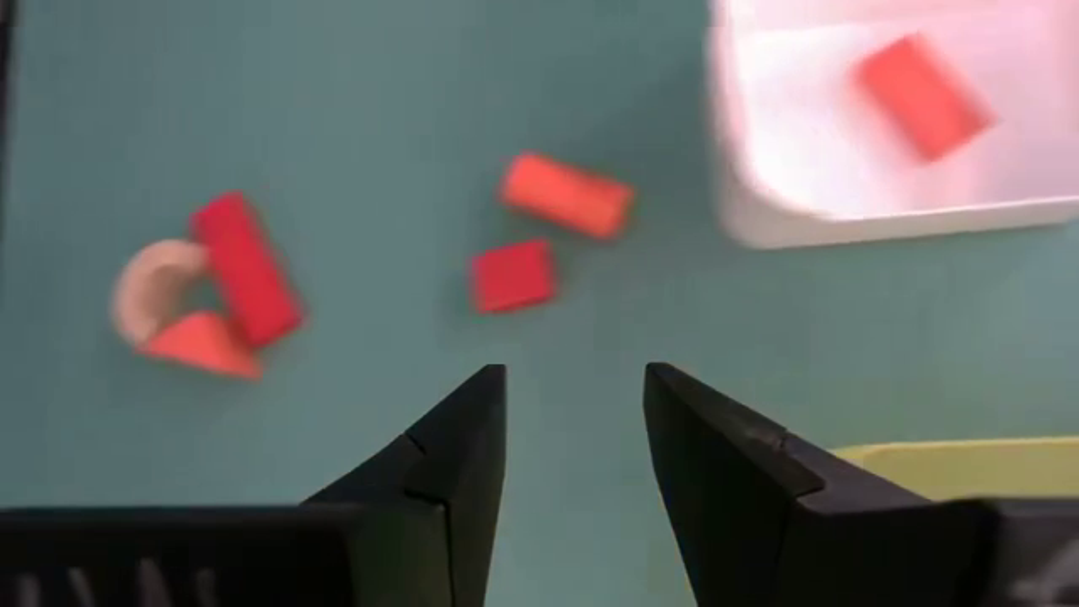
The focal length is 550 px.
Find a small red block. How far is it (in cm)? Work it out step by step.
Location: (511, 268)
Edge pixels: (474, 286), (551, 268)
Apparent size = √((551 − 474)² + (286 − 268)²) = 79 px
Physical size ≈ 4.1 cm
Depth = focal length × physical size / apparent size = 550 × 4.1 / 79 = 28.5 cm
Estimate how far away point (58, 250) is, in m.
0.35
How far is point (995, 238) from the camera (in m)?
0.27
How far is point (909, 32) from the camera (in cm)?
29.1
